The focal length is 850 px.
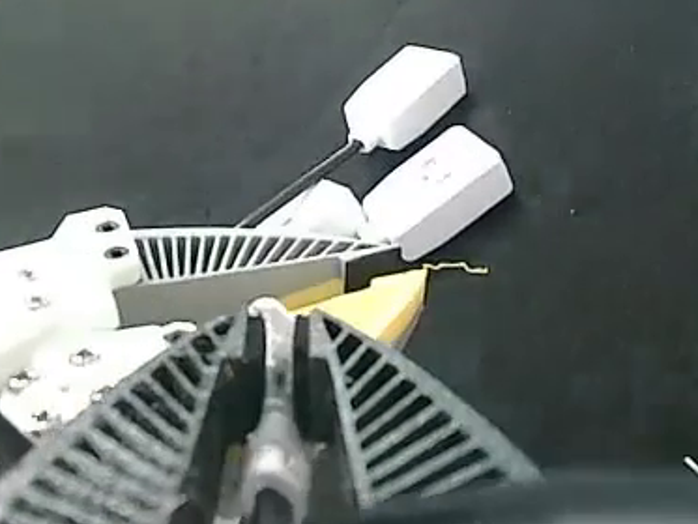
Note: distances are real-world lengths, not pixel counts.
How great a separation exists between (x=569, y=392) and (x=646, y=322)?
30 mm

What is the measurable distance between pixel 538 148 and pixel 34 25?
0.386 m

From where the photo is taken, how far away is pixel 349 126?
35.9 centimetres

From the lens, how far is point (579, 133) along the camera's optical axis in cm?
30.5

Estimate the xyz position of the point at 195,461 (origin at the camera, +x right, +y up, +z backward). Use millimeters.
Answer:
(-17, -22, -98)

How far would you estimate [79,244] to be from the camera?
17.9 cm

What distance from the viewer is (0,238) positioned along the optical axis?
1.363ft

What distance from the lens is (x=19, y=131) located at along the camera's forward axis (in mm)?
473

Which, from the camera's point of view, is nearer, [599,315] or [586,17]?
[599,315]

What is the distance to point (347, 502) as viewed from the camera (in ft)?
0.307

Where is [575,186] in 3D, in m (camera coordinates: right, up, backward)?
(0.077, 0.026, -0.292)

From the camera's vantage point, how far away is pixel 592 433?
0.786ft

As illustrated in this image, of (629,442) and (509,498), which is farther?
(629,442)

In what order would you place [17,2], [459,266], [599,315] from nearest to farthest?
[599,315] < [459,266] < [17,2]

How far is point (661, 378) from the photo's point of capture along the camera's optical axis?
0.241 metres

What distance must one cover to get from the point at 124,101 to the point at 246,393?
0.358m

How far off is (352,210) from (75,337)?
157mm
